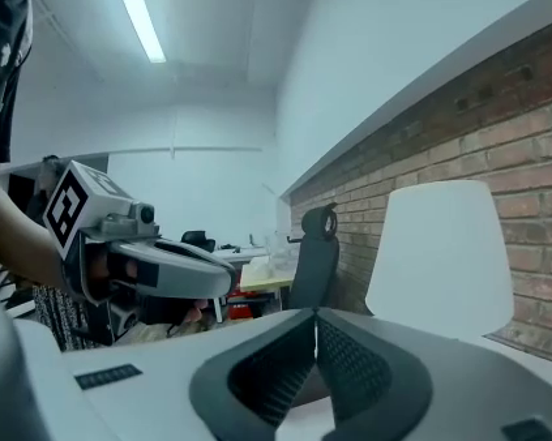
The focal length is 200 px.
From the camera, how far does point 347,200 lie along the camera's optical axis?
3.459 feet

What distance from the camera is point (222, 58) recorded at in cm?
218.0

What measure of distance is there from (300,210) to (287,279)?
1081 mm

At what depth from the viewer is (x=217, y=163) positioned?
272.7 centimetres

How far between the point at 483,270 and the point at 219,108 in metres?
3.234

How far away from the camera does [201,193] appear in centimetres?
272.7

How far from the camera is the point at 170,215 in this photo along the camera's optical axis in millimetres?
2699

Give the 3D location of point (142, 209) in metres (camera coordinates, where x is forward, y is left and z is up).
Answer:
(0.198, 0.141, 0.011)

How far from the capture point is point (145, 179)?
266.4 cm

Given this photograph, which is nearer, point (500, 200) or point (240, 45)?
point (500, 200)

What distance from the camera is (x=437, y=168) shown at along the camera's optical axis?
0.456 metres

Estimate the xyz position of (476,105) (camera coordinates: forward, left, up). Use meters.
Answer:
(0.294, -0.489, 0.300)

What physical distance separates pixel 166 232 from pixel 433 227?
10.003ft

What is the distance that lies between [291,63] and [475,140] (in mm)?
2073

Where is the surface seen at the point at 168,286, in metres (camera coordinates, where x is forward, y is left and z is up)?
(0.144, 0.083, -0.049)

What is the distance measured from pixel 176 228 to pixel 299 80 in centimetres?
236.7

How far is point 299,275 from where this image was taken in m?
1.078

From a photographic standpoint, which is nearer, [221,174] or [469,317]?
[469,317]

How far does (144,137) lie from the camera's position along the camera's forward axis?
8.631ft

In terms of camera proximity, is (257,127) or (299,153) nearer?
(299,153)

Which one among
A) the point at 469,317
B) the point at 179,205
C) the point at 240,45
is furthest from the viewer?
the point at 179,205

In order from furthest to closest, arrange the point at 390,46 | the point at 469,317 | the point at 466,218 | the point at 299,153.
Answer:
the point at 299,153 → the point at 390,46 → the point at 466,218 → the point at 469,317

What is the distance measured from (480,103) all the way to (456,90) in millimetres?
96
